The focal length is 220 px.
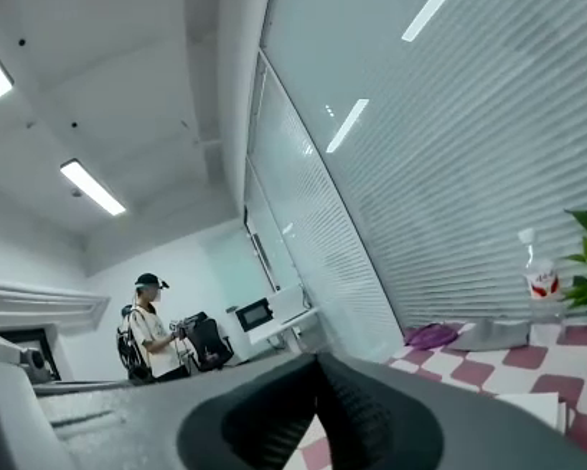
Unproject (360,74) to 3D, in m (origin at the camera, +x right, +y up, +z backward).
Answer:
(0.205, 0.521, -0.591)

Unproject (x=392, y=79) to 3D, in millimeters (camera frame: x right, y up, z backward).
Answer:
(266, 439, -500)

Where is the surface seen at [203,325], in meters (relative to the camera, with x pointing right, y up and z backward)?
(-1.486, -1.446, -3.269)

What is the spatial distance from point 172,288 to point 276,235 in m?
2.53

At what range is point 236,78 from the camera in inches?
66.66

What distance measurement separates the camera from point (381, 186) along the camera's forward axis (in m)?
0.70

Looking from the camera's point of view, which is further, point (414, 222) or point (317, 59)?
point (317, 59)

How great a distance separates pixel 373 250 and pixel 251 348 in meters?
3.38

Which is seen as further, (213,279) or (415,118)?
(213,279)

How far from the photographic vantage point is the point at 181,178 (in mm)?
3697

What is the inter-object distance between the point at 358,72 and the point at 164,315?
4.17 m

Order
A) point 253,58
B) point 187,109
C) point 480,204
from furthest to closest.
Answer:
point 187,109 → point 253,58 → point 480,204

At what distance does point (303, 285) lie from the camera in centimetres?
192.7

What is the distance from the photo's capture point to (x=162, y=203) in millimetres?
3900

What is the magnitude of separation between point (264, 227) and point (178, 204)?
7.604 feet

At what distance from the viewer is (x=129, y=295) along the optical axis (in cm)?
336.4

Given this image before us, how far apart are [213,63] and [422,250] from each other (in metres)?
2.82

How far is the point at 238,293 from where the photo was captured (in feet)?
12.08

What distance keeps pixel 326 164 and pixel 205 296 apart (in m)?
3.40

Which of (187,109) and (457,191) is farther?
(187,109)

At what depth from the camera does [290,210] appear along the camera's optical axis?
5.222 ft

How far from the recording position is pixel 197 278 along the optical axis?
3.66 metres

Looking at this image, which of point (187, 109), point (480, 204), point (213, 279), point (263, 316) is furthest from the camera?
point (213, 279)
